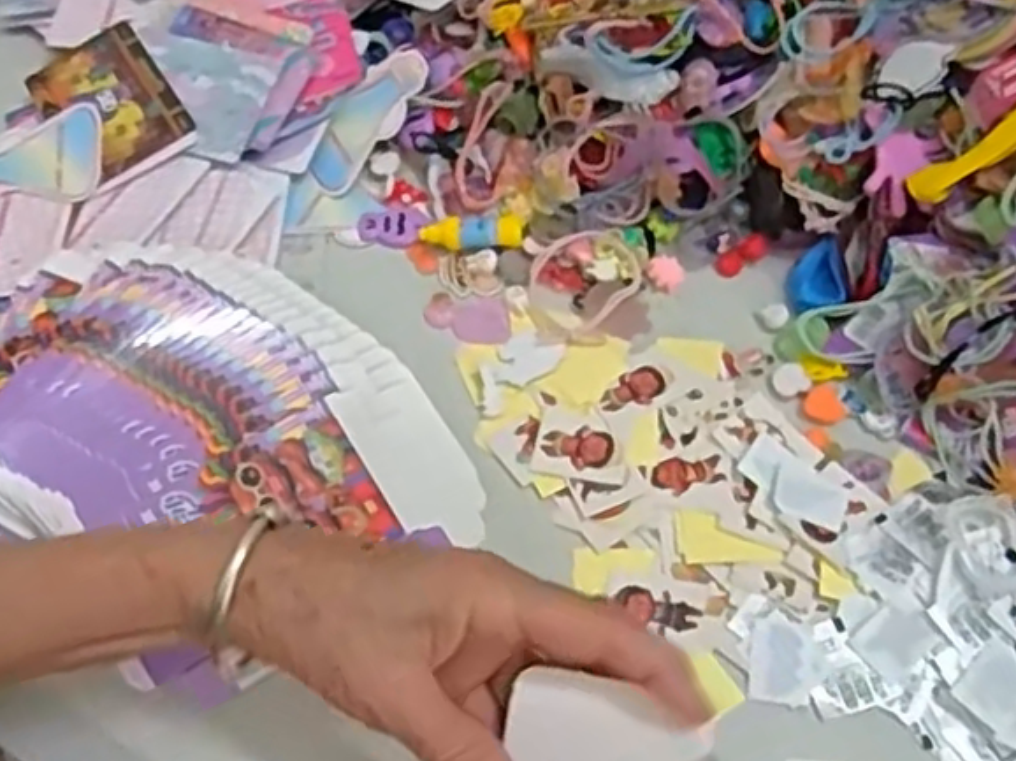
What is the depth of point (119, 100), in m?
0.512
